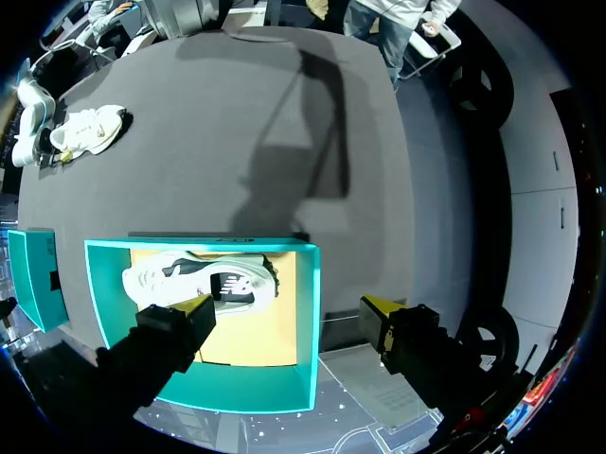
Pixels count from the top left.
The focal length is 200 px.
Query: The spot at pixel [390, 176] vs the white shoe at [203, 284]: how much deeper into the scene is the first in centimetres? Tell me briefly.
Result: Around 16.1 cm, I think.
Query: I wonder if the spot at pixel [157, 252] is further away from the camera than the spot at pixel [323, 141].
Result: No.
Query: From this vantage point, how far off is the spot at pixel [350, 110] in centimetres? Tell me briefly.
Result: Roughly 39.7 cm from the viewpoint.
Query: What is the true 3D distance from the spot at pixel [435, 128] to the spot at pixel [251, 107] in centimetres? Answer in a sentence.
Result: I'd say 180.0 cm.
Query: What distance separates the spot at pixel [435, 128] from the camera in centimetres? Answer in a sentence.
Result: That's 134.2 cm.
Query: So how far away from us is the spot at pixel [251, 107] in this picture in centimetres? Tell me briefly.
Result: 36.3 cm or so.
